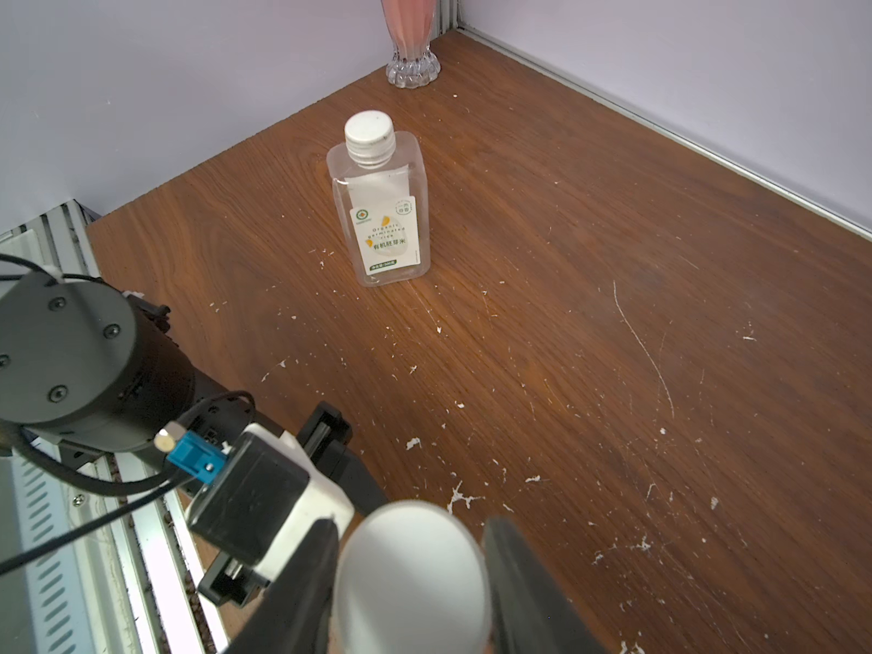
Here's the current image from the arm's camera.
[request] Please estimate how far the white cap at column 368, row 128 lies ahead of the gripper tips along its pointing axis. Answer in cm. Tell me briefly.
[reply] That'd be 26.8 centimetres.
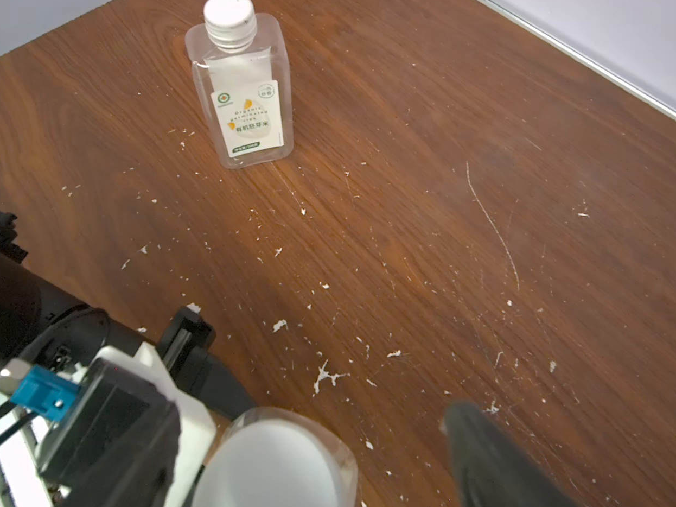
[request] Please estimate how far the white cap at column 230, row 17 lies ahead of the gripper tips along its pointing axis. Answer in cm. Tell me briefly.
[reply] That'd be 25.5 centimetres.
